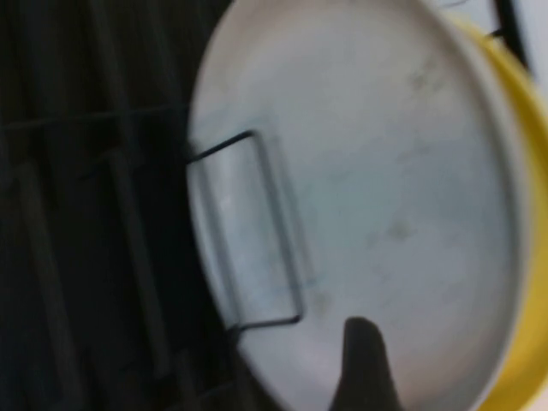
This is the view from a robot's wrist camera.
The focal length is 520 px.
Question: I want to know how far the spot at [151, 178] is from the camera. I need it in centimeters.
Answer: 29.4

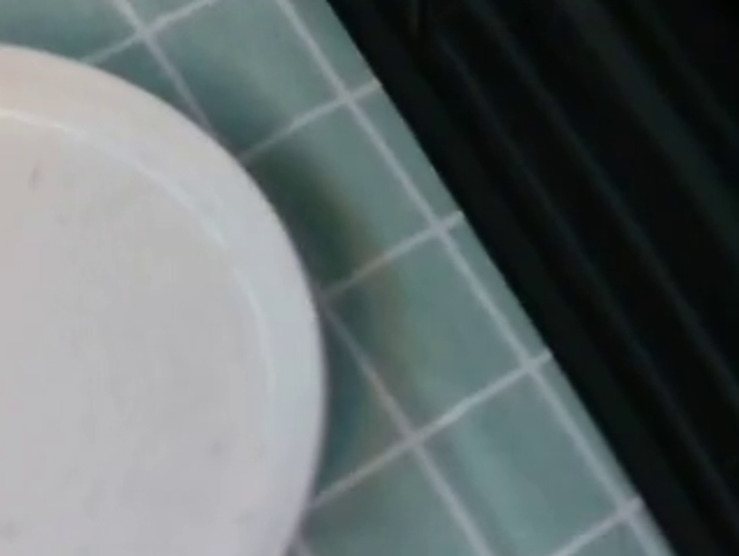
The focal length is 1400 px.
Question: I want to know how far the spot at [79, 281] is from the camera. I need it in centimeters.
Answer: 38.9

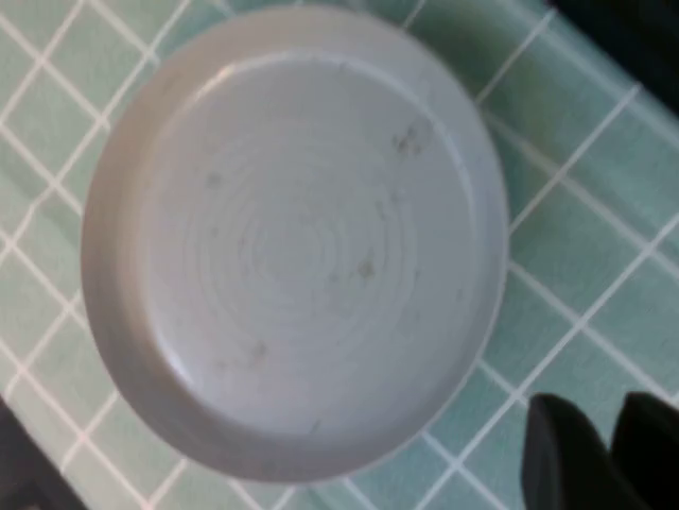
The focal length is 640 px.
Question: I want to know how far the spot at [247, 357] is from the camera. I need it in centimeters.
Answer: 31.5

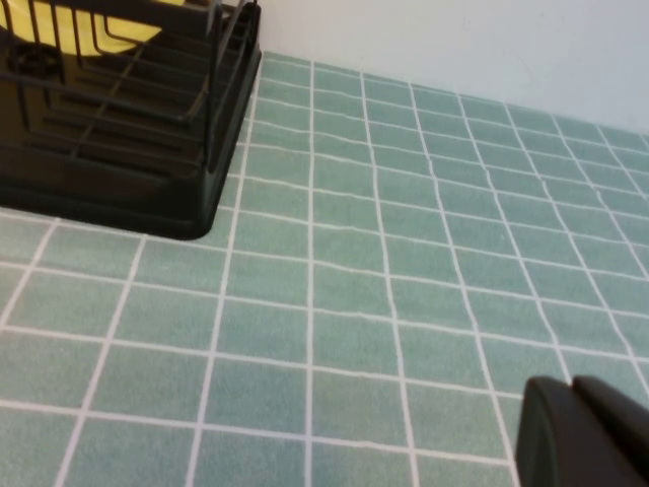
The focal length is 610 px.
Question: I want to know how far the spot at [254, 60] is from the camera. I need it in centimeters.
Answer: 50.4

